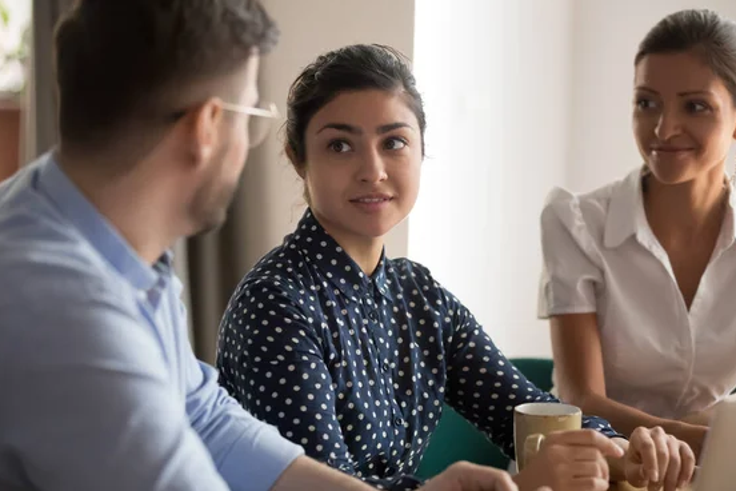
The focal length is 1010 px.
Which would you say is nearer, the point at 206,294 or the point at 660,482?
the point at 660,482

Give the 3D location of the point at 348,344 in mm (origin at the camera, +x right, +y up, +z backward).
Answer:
(-31, -157, -1602)

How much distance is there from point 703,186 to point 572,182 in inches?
63.2

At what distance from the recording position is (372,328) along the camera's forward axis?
1661 mm

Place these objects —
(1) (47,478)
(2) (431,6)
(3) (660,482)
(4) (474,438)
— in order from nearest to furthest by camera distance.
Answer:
(1) (47,478) < (3) (660,482) < (4) (474,438) < (2) (431,6)

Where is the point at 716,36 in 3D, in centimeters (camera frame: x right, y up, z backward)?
(70, 42, -205)

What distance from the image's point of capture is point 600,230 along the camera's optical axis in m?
2.19

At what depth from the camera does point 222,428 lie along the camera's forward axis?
1291mm

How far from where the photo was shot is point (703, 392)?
2122mm

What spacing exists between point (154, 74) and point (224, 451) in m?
0.51

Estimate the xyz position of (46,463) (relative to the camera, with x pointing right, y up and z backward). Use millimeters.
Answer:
(-279, -189, -876)

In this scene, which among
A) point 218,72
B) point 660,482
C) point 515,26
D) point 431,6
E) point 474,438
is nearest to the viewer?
point 218,72

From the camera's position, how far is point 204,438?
50.4 inches

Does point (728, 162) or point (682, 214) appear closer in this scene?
point (682, 214)

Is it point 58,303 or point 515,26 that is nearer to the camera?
point 58,303

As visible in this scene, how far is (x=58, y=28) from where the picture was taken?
1.05 meters

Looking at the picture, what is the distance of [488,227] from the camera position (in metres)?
3.39

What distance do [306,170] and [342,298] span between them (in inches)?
9.5

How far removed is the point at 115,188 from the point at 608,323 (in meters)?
1.36

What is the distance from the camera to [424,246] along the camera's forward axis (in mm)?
2922

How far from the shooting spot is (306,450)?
1.45 metres

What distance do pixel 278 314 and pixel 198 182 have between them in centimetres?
50

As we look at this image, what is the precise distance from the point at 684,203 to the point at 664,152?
14 centimetres
